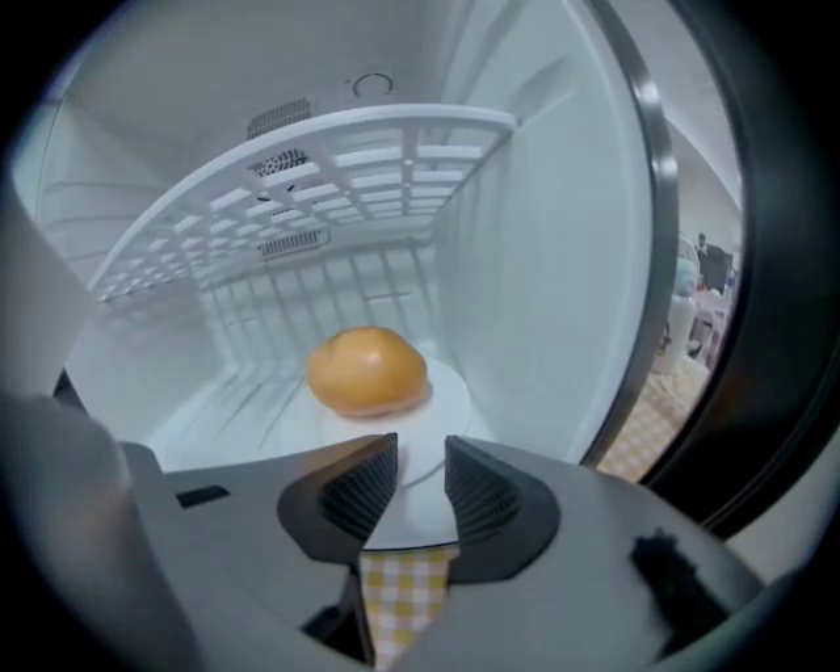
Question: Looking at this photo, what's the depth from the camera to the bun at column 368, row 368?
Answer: Approx. 0.117 m

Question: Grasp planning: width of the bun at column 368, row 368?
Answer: Approx. 0.060 m

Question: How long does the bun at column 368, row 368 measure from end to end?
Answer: Approx. 0.084 m

